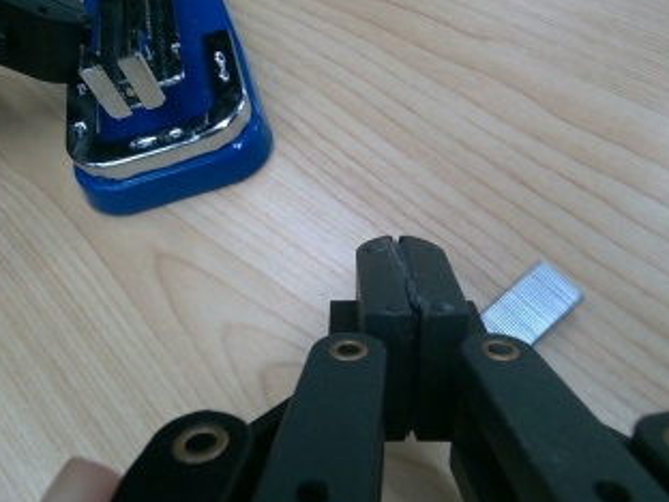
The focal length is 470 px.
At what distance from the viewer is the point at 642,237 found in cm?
11.5

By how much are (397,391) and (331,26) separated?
146 millimetres

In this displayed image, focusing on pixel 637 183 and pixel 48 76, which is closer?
pixel 637 183

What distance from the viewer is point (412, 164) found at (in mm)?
137

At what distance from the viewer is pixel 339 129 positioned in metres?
0.148

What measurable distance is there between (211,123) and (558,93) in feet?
0.351

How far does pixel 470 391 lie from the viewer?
65mm

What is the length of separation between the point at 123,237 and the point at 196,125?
0.038 meters

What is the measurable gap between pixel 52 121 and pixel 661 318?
0.640ft

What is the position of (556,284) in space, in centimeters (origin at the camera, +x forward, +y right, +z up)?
(10.4, 5.1, -0.8)

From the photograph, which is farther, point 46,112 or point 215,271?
point 46,112

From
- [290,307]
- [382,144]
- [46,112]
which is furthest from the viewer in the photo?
[46,112]

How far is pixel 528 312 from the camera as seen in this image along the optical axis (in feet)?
0.334

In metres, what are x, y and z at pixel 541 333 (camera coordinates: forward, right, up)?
(0.099, 0.045, -0.018)

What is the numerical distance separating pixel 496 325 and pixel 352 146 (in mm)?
70

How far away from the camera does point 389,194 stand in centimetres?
13.2

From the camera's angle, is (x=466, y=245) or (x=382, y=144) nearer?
(x=466, y=245)

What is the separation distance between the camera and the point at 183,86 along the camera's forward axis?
5.50 inches

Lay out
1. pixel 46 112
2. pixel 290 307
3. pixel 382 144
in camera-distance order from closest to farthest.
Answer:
1. pixel 290 307
2. pixel 382 144
3. pixel 46 112

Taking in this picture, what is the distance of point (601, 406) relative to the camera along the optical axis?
9.6cm

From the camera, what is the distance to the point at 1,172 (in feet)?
0.515

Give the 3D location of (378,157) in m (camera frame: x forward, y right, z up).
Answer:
(0.140, 0.013, 0.028)

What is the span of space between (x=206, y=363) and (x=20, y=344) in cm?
5.1
